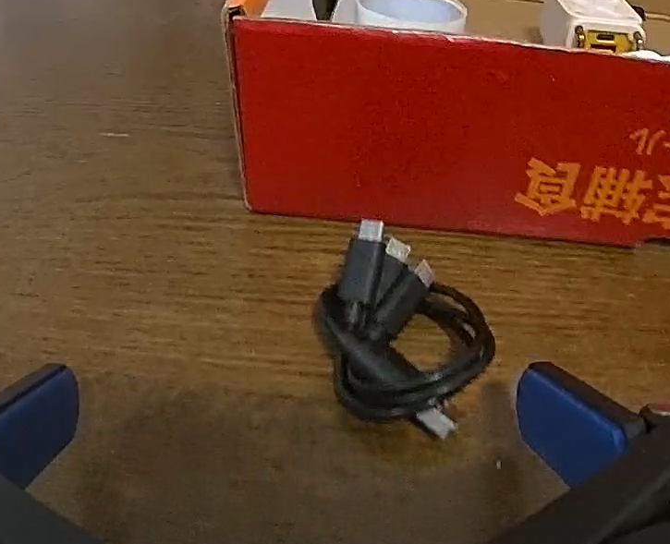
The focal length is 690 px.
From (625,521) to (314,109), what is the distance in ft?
0.497

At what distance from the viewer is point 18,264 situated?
21.0 centimetres

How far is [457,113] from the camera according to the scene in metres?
0.189

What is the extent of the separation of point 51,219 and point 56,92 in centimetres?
9.8

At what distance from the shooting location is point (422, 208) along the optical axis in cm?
21.7

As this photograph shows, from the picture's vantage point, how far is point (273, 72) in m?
0.189

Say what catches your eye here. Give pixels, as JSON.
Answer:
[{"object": "coiled black USB cable", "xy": [396, 341]}]

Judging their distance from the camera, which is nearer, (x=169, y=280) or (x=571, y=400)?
(x=571, y=400)

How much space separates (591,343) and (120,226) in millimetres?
155

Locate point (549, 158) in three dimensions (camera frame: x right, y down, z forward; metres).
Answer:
(0.064, -0.033, 0.196)

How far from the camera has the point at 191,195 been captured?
0.238 m

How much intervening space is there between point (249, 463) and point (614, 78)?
13.9cm

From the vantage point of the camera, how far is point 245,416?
173mm

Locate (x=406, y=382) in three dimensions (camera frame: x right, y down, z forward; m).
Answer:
(0.017, 0.026, 0.160)

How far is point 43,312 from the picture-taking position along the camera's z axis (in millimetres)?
196

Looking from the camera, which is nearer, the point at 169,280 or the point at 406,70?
the point at 406,70

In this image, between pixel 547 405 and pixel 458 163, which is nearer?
pixel 547 405

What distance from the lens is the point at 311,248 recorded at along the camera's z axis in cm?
21.9
